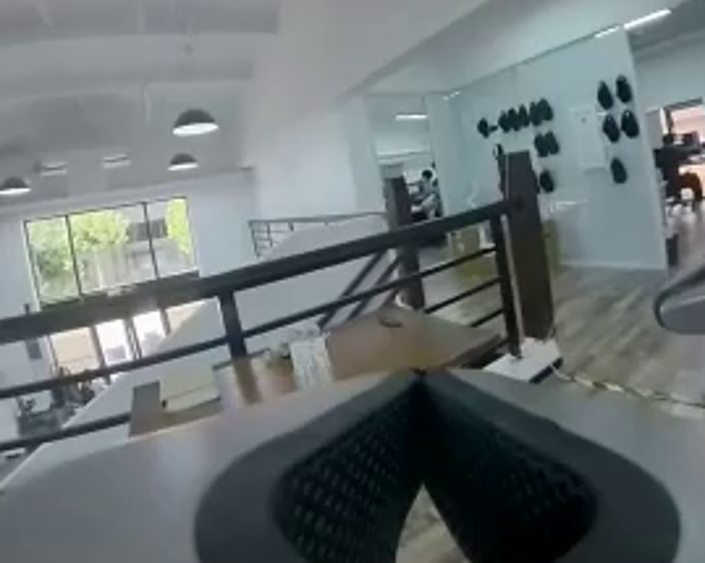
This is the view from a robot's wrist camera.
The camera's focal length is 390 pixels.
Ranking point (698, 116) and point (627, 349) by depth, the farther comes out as point (698, 116).
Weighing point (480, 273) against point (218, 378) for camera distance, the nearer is point (218, 378).
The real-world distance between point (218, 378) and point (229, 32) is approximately 15.4 ft.
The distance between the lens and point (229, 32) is 14.2 ft.
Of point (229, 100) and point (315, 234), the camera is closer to point (315, 234).
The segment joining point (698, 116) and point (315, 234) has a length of 19.8 ft.
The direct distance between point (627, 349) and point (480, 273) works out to 8.5 ft.
